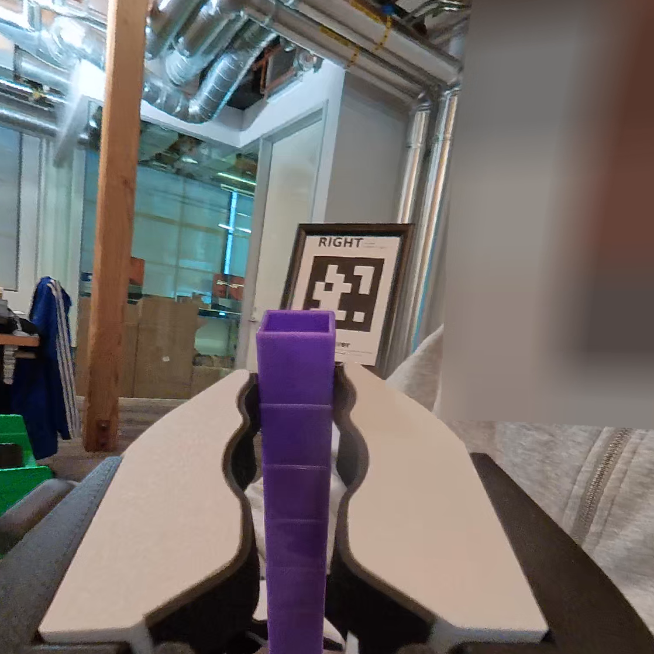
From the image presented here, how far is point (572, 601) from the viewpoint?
2.46 inches

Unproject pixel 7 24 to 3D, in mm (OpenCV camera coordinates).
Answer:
(-2408, -2192, 3858)

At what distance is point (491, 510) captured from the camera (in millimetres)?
78

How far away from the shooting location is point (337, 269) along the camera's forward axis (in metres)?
0.984

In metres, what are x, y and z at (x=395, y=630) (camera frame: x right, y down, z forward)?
(0.010, 0.044, 0.062)

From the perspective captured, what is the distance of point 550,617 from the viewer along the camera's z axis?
6.0 centimetres

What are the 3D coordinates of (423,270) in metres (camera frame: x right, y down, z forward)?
(0.598, -0.306, 3.114)

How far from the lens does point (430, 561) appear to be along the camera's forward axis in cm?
6.8

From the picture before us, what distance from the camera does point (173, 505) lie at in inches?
3.00

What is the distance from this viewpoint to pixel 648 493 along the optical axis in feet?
0.883

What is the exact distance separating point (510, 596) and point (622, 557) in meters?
0.267

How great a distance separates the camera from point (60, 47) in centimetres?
378.4

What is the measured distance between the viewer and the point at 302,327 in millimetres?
131
